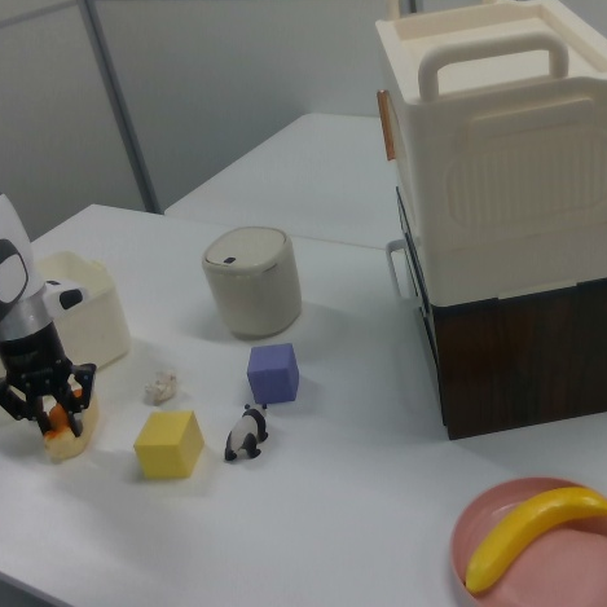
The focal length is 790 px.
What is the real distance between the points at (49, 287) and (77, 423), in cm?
20.3
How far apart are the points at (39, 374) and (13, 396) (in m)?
0.062
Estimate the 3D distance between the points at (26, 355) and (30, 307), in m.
0.067
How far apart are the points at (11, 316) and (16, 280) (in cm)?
7.8
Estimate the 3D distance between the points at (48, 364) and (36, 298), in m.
0.093
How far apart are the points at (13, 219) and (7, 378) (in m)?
0.228
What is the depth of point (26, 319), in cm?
97.0
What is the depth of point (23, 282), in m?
0.918
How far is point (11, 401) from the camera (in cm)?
105.2
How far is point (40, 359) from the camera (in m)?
1.004
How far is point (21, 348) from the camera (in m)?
0.987
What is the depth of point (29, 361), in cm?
99.7
